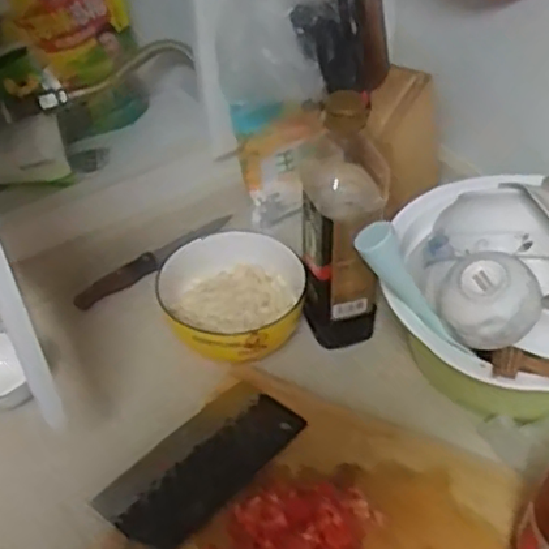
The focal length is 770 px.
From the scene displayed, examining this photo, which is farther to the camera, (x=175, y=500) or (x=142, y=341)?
(x=142, y=341)

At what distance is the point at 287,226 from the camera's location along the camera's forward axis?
938 millimetres

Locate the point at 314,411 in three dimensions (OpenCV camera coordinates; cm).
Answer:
(3.8, 13.1, 72.3)

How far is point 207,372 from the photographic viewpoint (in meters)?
0.763

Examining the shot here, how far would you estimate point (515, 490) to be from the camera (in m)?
0.665

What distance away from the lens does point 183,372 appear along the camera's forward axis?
2.506 ft

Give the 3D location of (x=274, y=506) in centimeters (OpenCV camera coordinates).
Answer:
(0.0, 19.4, 62.8)

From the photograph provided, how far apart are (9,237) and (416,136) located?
0.434 meters

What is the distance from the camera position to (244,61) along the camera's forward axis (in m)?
0.720

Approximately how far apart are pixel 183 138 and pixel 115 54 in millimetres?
112

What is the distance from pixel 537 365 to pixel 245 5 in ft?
1.328

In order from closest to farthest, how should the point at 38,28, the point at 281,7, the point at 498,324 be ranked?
1. the point at 498,324
2. the point at 281,7
3. the point at 38,28

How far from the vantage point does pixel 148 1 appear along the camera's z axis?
33.15 inches

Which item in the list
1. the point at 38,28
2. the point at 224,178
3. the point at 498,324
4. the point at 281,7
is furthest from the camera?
the point at 224,178

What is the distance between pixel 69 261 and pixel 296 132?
0.288 m

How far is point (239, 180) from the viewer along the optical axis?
2.992ft

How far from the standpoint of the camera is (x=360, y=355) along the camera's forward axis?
2.656 ft

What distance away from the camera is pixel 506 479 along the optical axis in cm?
67.2

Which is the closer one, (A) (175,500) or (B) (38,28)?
(A) (175,500)

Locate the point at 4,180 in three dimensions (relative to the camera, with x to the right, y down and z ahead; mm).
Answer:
(-272, -93, 793)

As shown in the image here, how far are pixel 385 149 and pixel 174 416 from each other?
0.332m

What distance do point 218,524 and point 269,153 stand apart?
1.362ft
